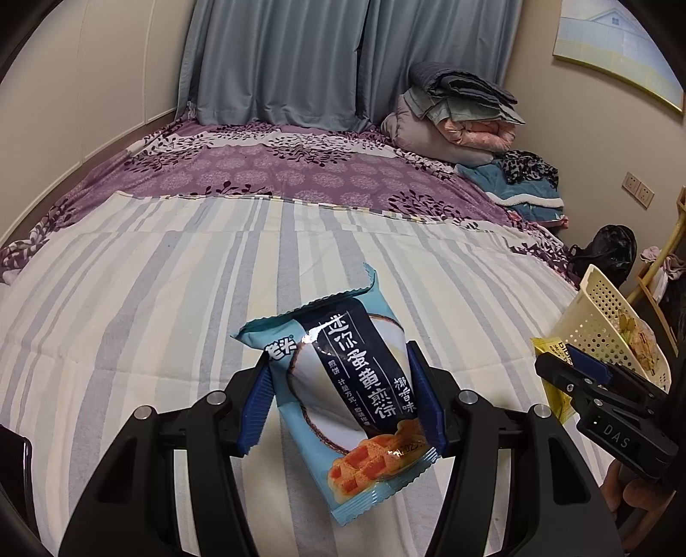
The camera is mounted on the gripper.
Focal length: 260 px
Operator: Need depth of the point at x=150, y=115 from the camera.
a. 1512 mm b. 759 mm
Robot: b. 759 mm
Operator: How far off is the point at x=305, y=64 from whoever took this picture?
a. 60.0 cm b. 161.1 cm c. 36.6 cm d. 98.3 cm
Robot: d. 98.3 cm
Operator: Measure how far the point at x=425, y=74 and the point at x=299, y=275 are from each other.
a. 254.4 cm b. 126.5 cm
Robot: b. 126.5 cm
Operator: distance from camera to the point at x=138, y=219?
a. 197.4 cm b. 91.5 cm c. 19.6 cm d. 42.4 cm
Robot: d. 42.4 cm
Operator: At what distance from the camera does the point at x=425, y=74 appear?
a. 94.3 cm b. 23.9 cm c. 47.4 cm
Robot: a. 94.3 cm
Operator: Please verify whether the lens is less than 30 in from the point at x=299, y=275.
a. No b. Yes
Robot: b. Yes
